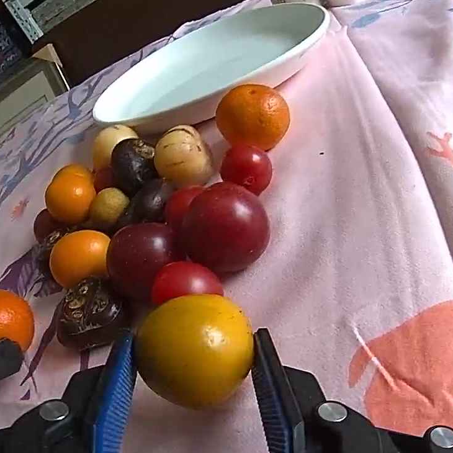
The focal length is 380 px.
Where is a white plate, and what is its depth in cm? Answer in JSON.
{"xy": [180, 84], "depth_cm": 39.6}
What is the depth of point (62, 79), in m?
1.173
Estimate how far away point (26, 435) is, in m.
0.066
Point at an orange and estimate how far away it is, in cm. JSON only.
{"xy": [252, 115], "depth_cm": 21.8}
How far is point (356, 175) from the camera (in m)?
0.183
